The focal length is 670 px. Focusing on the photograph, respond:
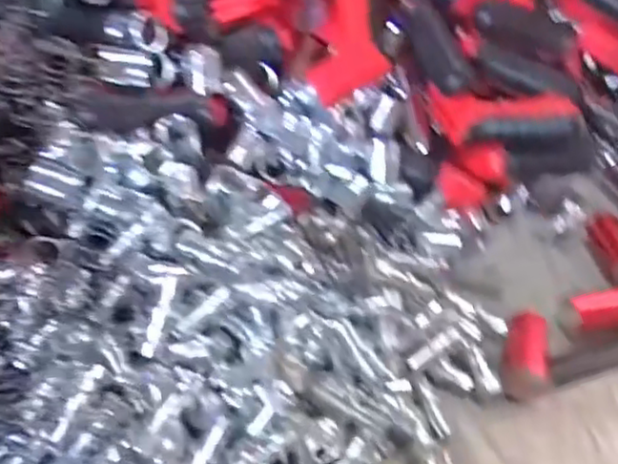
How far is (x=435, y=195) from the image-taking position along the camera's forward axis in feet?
1.851

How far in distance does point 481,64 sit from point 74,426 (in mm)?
440

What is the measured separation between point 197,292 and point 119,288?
5.0 centimetres

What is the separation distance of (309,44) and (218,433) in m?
0.373

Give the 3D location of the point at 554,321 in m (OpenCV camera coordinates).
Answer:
(0.196, 0.071, 0.533)

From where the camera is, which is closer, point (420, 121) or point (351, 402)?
point (351, 402)

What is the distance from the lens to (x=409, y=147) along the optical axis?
61.7 centimetres

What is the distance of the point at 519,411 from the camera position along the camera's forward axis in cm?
46.7

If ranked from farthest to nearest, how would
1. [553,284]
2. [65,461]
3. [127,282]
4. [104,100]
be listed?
[553,284], [104,100], [127,282], [65,461]

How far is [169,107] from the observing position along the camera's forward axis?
52.8 centimetres

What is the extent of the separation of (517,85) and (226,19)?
0.268 m

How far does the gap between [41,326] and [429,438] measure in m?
0.254

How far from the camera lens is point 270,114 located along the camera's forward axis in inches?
22.62

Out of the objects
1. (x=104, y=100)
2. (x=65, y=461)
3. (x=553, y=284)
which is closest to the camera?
(x=65, y=461)

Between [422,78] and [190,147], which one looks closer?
[190,147]

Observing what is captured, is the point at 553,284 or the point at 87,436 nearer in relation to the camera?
the point at 87,436

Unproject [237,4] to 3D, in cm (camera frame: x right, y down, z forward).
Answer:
(-6.0, -19.2, 57.1)

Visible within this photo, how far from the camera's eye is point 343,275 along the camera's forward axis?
470 millimetres

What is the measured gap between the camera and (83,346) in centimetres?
41.5

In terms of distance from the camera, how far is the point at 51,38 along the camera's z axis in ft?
1.524

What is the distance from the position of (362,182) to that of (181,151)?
0.150 m

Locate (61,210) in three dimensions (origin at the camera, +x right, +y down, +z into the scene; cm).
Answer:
(-16.6, -1.4, 45.7)

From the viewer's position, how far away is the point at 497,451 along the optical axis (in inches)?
17.66
